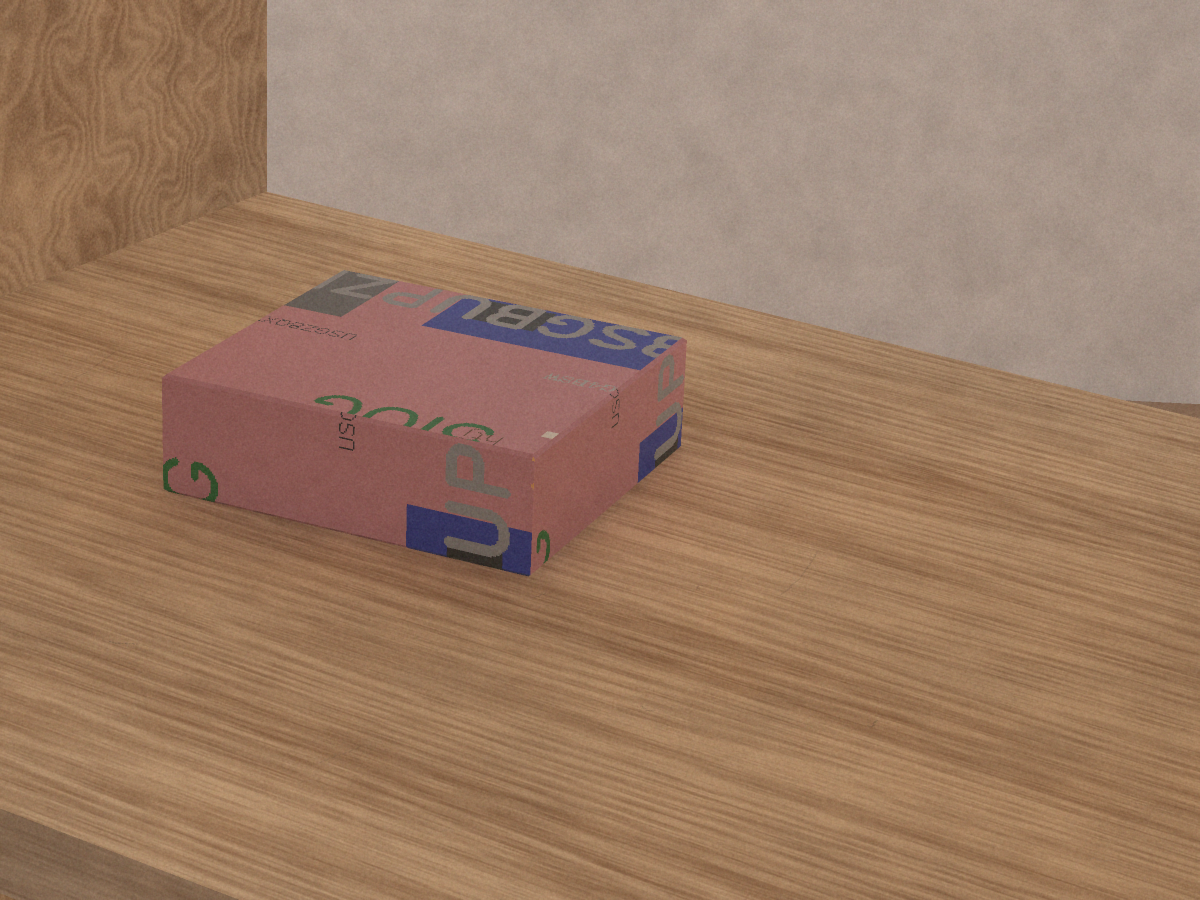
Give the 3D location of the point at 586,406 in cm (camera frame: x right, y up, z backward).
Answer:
(-0.3, 0.9, -62.4)

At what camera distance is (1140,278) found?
345.2cm

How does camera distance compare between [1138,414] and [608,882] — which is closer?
[608,882]

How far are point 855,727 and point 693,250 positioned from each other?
291.1 cm

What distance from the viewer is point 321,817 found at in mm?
517

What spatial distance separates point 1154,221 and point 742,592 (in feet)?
9.502

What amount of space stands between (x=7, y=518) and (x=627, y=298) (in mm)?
199

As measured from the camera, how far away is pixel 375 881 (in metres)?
0.498

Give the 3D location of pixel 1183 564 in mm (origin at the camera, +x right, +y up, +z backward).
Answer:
(122, -24, -630)

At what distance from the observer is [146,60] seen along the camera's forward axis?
2.540 feet

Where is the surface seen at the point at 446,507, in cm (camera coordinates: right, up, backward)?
(-3.1, -1.2, -61.2)

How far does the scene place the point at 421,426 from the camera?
61.0 centimetres

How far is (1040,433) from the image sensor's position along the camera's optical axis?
693 mm

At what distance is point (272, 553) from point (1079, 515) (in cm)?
17.5

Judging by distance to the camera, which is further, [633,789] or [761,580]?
[761,580]

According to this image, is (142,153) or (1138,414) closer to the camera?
(1138,414)

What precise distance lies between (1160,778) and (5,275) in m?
0.338

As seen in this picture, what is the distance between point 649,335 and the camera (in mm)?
664

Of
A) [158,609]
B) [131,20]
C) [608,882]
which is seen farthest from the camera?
[131,20]

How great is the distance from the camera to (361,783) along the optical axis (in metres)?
0.529

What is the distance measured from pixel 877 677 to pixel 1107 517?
0.099 m

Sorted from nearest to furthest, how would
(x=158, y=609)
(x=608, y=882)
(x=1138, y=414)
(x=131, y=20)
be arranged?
1. (x=608, y=882)
2. (x=158, y=609)
3. (x=1138, y=414)
4. (x=131, y=20)

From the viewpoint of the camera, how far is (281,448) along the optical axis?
0.624 metres
